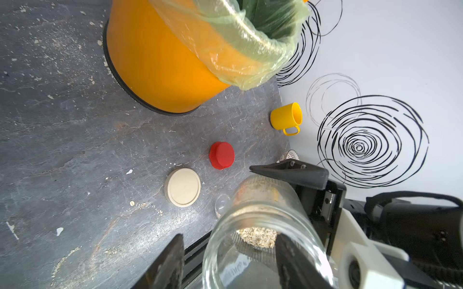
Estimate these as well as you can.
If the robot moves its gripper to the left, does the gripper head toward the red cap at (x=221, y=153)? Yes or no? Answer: Yes.
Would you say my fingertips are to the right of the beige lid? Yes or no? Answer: Yes.
